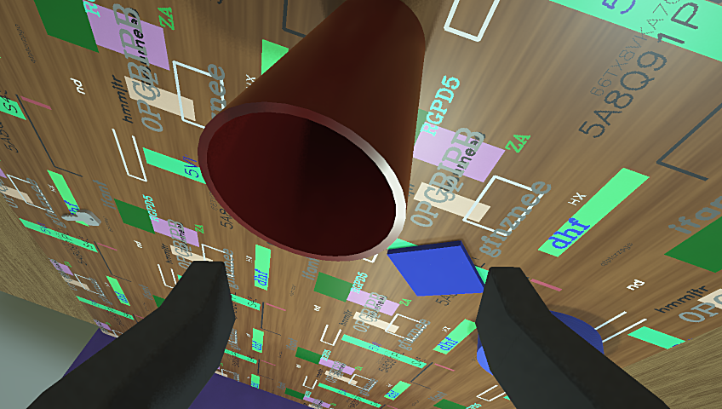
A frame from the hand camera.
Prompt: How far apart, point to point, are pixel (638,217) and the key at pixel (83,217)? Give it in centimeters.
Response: 46.0

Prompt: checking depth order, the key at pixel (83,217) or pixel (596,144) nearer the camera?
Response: pixel (596,144)

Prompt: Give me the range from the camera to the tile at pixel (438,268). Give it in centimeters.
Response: 30.2

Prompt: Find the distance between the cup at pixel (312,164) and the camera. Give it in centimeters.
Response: 17.1

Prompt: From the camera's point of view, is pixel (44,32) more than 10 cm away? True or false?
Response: true

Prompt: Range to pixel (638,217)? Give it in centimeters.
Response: 22.6

